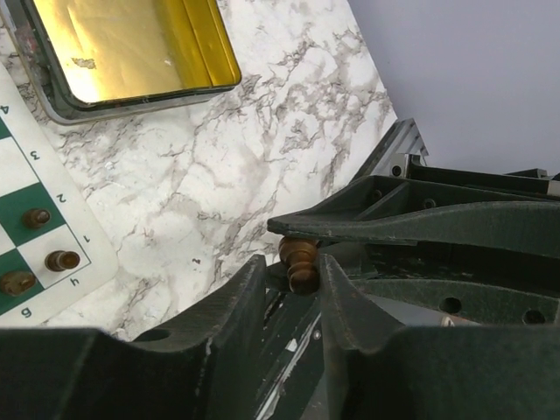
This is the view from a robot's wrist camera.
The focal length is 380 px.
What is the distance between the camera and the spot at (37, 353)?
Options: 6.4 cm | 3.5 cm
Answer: 3.5 cm
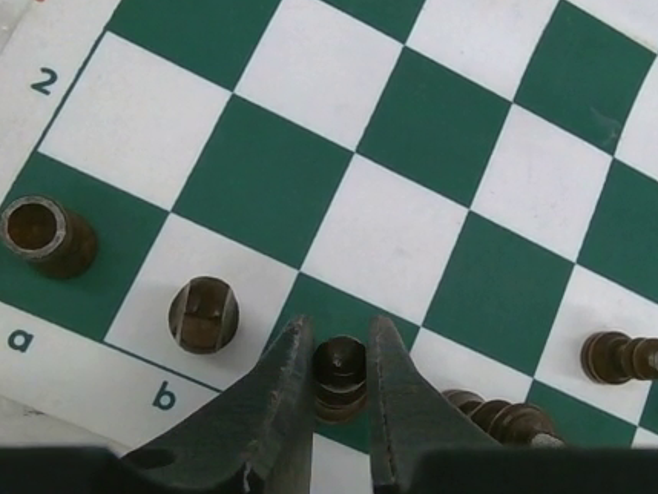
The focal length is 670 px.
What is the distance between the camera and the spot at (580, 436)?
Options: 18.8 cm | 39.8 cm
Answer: 18.8 cm
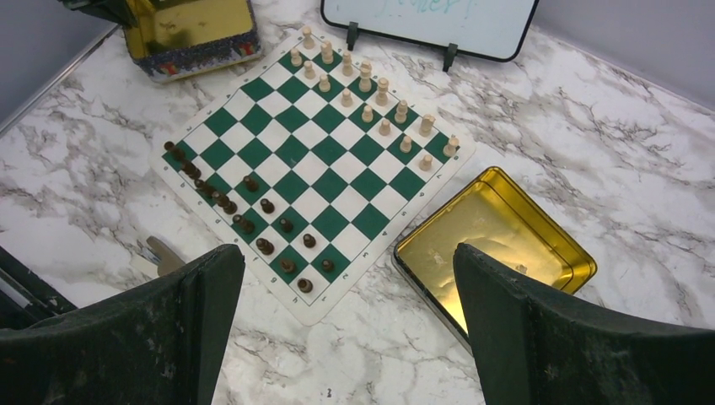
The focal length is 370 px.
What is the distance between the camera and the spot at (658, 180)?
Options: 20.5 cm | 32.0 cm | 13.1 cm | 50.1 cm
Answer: 50.1 cm
